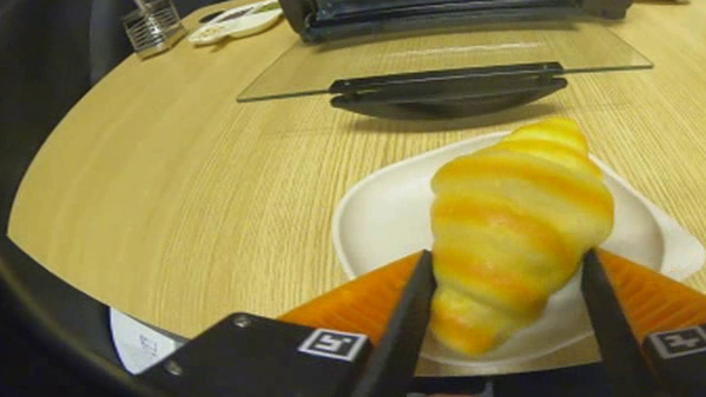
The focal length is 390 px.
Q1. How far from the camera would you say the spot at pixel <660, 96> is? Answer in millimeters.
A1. Looks like 210 millimeters.

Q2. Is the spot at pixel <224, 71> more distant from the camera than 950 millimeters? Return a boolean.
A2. False

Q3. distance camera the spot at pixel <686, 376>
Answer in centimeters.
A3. About 4.8 centimeters.

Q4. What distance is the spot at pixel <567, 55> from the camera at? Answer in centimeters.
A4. 27.4 centimeters or so.

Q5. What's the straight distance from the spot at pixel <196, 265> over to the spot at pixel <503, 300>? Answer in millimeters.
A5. Best guess: 213 millimeters.

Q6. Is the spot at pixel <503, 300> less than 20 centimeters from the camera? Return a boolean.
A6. True

